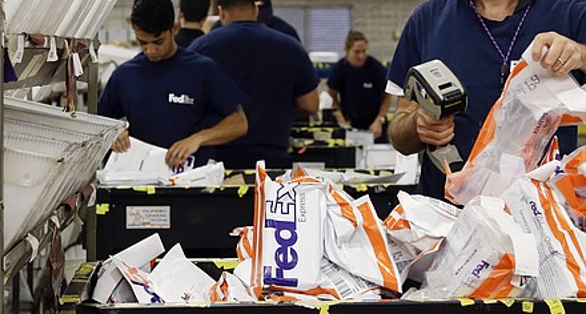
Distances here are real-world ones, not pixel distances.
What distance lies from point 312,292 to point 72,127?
3.23 ft

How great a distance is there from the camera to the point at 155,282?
1.99m

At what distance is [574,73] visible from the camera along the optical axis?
8.15 ft

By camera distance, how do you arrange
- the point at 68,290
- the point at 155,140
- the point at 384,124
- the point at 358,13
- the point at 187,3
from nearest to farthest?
the point at 68,290
the point at 155,140
the point at 187,3
the point at 384,124
the point at 358,13

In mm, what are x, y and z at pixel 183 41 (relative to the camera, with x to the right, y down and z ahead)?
(-581, -610, 5494)

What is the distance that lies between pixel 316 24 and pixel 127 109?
43.4 feet

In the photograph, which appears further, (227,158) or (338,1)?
(338,1)

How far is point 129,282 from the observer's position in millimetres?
1943

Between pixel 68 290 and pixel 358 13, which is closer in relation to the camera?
pixel 68 290

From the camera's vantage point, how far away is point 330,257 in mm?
1866

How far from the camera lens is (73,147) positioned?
6.77ft

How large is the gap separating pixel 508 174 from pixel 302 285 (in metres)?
0.50

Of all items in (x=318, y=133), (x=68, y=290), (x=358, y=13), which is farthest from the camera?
(x=358, y=13)

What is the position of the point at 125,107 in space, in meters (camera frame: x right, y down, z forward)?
(-0.68, -0.20, 4.23)

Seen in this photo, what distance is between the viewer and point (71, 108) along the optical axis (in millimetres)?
2681

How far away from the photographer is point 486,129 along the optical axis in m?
2.13

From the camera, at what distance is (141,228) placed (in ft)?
11.3

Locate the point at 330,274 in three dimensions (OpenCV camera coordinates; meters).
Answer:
(0.07, 0.21, 1.85)

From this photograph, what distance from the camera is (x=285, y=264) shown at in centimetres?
183

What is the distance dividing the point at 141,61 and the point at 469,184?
2.38 m

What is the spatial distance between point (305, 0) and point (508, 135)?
15.2m

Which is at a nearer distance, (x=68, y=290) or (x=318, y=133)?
(x=68, y=290)

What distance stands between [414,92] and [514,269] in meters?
0.63
